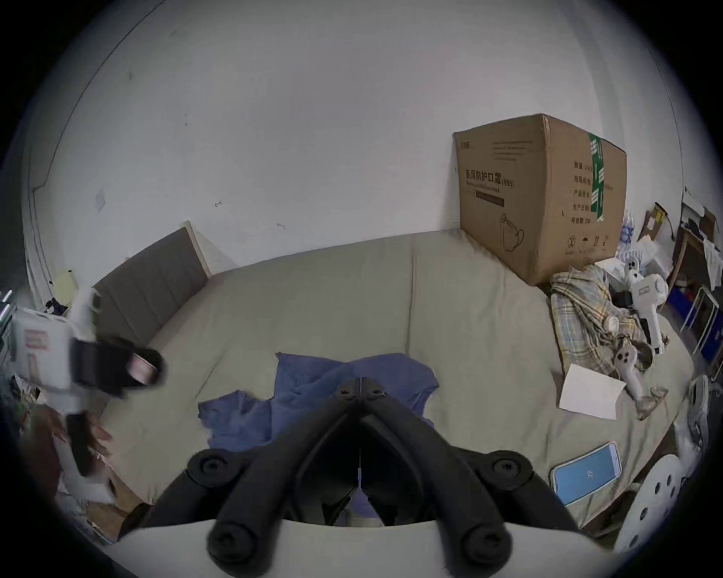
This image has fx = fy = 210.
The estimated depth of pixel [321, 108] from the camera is 71.6 centimeters.
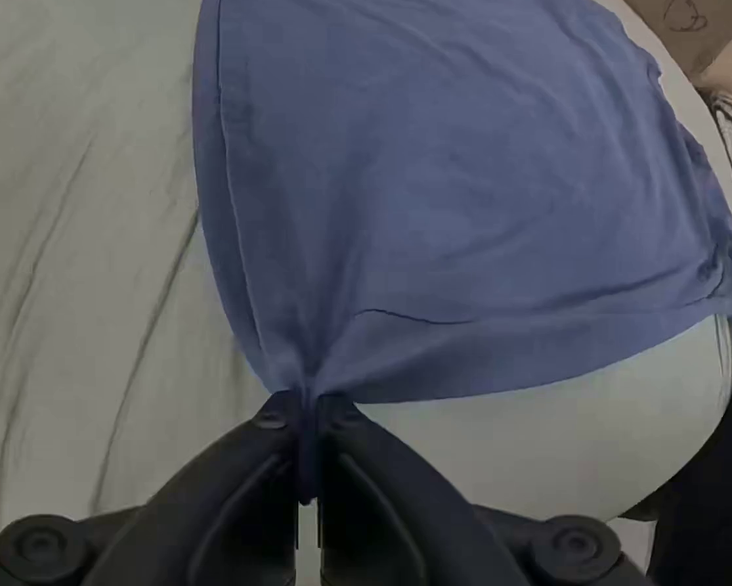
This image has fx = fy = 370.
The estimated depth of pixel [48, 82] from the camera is 16.7 centimeters.
